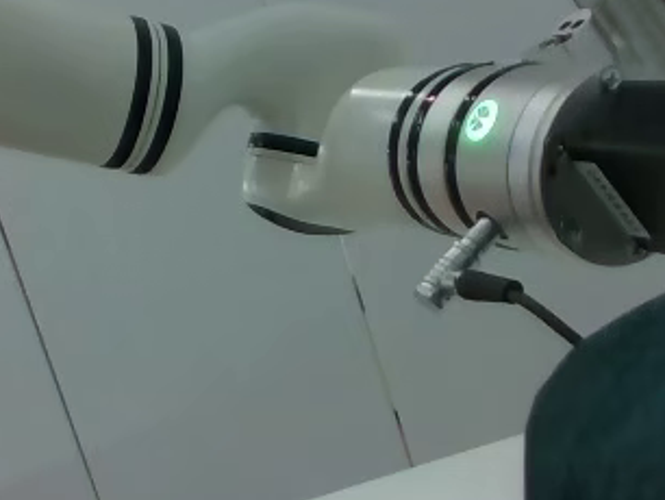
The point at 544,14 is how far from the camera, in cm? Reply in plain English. Relative to the camera, the point at 544,14 sits at a depth of 145.4 centimetres.
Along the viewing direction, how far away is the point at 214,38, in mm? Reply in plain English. From where the picture was taken, the point at 214,38 is about 503 millimetres away.
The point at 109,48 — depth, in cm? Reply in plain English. From where the picture was taken, the point at 109,48 is about 48.3 centimetres away.
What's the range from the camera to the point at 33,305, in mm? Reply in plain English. The point at 33,305 has a depth from the camera of 1529 millimetres.
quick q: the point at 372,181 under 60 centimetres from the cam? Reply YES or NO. YES
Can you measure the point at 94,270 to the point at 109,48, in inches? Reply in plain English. The direct distance between the point at 94,270 and the point at 109,48 works out to 41.7 inches.
